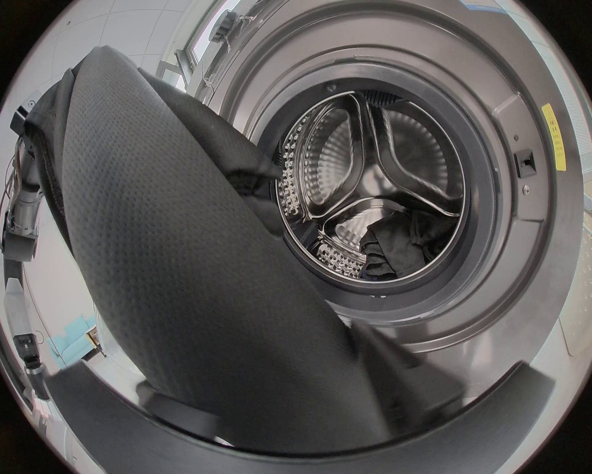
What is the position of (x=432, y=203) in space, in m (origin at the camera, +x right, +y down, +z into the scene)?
(0.323, -0.078, 0.305)

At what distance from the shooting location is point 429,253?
0.226 m

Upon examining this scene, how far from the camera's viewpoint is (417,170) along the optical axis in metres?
0.301

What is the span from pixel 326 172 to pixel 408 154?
0.751 ft

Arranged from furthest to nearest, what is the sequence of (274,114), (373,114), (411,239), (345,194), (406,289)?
(345,194) > (373,114) > (411,239) > (406,289) > (274,114)

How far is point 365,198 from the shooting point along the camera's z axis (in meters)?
0.408

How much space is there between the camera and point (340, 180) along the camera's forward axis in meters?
0.427

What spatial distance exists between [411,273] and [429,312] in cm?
7.7

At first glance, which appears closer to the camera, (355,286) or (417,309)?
(417,309)

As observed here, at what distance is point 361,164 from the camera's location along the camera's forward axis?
0.365 meters

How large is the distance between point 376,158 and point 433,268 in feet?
0.933

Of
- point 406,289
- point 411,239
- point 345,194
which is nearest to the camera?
point 406,289

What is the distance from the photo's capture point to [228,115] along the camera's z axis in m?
0.190

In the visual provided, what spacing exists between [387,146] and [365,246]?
24.1 cm

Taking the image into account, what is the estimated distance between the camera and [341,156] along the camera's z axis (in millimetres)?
396

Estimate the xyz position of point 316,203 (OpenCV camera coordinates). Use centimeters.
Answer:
(6.5, -10.7, 51.9)

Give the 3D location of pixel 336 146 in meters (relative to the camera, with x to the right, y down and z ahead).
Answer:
(0.109, -0.244, 0.393)

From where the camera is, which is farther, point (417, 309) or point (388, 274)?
point (388, 274)

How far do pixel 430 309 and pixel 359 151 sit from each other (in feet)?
1.194

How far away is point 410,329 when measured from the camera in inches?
6.58

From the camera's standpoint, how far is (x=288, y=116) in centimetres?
17.0

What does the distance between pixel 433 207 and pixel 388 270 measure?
211mm
